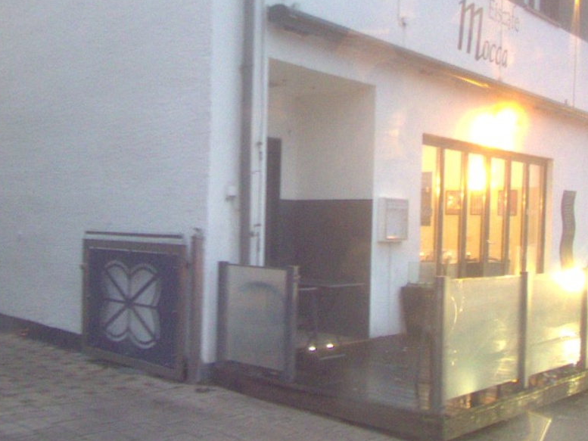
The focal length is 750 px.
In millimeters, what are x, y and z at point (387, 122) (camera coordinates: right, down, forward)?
(1016, -1061, 8898)

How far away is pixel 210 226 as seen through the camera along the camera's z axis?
21.8 ft

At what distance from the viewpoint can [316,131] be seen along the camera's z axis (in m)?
9.24

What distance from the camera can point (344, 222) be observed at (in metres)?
8.97

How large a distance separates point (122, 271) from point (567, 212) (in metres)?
8.50

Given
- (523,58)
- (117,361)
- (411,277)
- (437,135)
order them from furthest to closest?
(523,58) → (437,135) → (411,277) → (117,361)

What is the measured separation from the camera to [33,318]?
29.6 feet

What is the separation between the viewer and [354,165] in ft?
29.3

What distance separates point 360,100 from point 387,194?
1.08m

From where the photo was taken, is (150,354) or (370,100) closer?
(150,354)

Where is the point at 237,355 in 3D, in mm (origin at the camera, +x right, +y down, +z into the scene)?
(-502, 1129, 6532)

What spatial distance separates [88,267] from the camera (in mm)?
7681

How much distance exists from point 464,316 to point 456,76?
542 cm

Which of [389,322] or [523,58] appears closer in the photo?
[389,322]

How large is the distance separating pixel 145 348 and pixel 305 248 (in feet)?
9.44

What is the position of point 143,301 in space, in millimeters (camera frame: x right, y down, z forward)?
(-1481, 769, 7261)

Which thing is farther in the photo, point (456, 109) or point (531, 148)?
point (531, 148)

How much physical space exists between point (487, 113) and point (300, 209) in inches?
129

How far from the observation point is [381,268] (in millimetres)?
8887

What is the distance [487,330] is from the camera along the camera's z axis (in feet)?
19.0

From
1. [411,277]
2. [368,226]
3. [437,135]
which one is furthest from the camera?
[437,135]

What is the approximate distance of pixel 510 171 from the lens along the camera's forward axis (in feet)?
39.1

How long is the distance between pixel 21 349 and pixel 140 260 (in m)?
2.18
